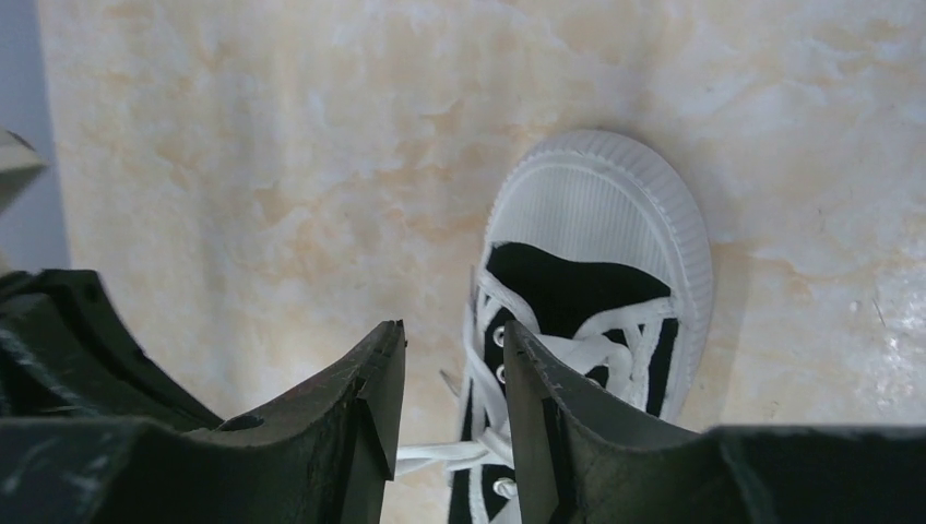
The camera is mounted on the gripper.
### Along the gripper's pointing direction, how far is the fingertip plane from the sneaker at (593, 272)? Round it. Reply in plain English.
The remaining forward travel before the fingers are even with the sneaker at (593, 272) is 4 cm.

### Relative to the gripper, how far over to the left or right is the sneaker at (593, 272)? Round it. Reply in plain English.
The side offset from the fingertips to the sneaker at (593, 272) works out to 5 cm to the right.

